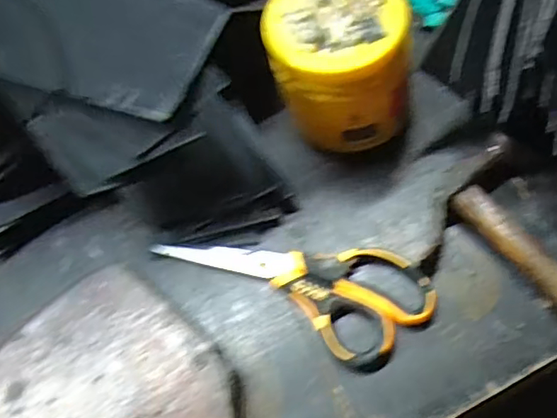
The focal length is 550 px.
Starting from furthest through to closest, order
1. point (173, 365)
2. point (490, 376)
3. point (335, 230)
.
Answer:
point (335, 230) → point (173, 365) → point (490, 376)

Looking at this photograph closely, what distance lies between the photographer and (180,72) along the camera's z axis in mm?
345

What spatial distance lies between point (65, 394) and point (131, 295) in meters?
0.073

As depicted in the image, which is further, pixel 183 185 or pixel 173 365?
pixel 183 185

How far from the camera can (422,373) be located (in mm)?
340

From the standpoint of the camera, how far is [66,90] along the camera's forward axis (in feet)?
1.146

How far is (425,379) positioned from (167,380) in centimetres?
16.4

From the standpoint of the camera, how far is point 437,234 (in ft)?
1.209

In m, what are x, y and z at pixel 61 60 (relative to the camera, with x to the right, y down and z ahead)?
(-0.115, -0.080, 0.345)

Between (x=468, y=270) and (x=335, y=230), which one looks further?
(x=335, y=230)

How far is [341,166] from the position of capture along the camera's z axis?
0.437m

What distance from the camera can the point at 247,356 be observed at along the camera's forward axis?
0.373 meters

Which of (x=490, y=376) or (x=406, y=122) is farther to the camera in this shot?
(x=406, y=122)

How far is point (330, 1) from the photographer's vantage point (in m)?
0.375

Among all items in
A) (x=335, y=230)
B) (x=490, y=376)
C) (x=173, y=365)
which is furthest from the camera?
(x=335, y=230)

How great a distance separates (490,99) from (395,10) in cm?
8.6

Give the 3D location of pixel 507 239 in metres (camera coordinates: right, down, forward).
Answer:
(0.155, 0.020, 0.348)

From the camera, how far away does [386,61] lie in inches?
14.22

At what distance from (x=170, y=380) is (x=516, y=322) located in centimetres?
22.8

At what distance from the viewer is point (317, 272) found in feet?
1.248

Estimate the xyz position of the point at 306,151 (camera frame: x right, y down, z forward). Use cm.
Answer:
(2.5, -4.4, 44.4)

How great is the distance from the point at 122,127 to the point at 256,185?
0.322 feet

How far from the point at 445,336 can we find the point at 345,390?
0.247ft
